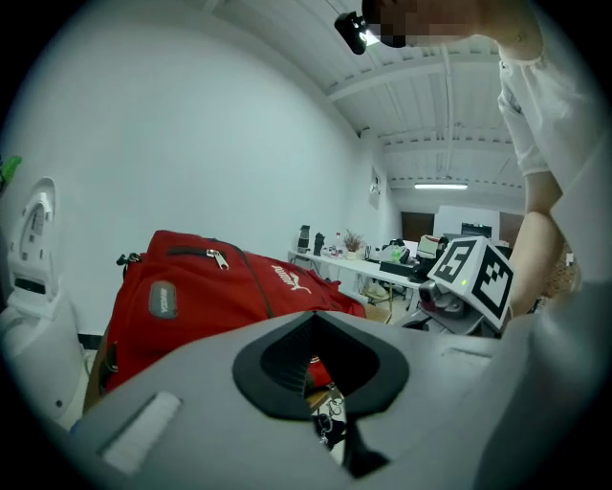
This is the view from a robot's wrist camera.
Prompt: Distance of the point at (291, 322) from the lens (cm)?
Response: 8.6 centimetres

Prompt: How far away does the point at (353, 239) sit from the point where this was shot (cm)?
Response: 130.2 centimetres

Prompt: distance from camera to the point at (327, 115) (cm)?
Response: 139.1 centimetres

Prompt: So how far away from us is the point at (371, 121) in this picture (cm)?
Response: 175.6 centimetres

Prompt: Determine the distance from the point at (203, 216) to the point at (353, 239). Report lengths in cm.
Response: 119.4 centimetres

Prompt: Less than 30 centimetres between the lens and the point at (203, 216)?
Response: no

